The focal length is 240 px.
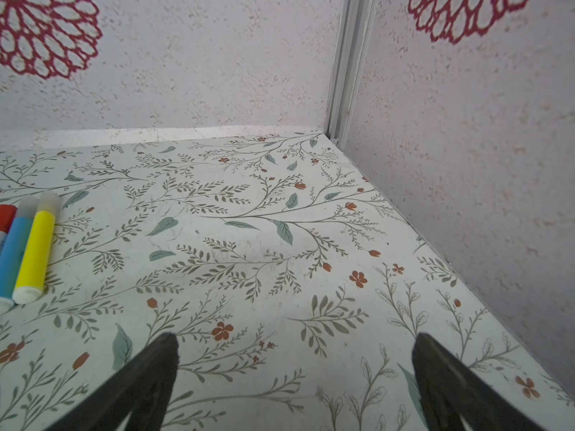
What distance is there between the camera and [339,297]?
0.215 metres

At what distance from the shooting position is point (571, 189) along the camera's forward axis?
0.629ft

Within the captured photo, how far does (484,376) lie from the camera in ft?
0.572

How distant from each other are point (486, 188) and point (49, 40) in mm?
576

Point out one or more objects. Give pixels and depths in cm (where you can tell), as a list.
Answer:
- red cap (0, 216)
- yellow pen (33, 253): 21.5 cm

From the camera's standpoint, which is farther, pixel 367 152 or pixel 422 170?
pixel 367 152

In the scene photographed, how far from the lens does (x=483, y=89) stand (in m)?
0.244

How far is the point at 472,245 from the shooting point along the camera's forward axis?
28.0 centimetres

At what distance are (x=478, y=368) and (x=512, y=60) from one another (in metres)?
0.258

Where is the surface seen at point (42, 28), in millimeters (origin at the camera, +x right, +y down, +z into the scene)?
(-321, -230, 322)

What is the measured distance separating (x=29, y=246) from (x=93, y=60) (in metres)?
0.279

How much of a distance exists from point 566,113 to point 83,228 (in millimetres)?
453

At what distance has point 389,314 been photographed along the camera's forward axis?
8.13 inches

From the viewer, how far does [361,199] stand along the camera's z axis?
0.321 m

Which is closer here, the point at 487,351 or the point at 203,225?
the point at 487,351

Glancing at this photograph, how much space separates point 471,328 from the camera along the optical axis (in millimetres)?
200

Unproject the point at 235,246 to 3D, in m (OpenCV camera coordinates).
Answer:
(-0.053, 0.030, 0.250)
